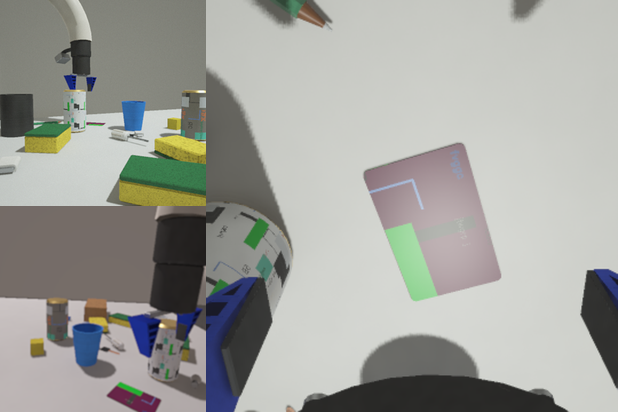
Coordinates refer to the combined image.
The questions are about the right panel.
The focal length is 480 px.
Question: Measure how far the card is from the gripper's fingertips.
Answer: 120 millimetres.

